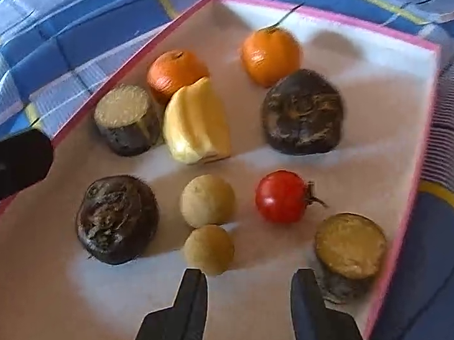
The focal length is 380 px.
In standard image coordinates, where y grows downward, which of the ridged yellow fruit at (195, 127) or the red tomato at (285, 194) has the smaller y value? the ridged yellow fruit
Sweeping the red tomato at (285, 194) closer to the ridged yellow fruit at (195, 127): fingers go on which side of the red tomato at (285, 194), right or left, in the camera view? right
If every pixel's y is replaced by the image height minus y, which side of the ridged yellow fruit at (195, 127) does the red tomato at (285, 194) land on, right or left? right
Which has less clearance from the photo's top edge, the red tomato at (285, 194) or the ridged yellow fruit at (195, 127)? the ridged yellow fruit
